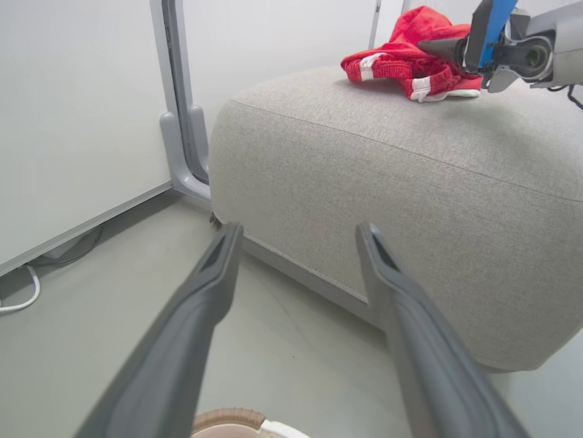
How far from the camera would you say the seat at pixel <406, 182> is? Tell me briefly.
About 31.5cm from the camera.

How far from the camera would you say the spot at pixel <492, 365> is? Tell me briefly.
About 35.1cm from the camera.

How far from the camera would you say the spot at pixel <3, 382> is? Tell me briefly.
About 43.4cm from the camera.

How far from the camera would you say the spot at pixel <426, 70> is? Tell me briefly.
About 36.9cm from the camera.

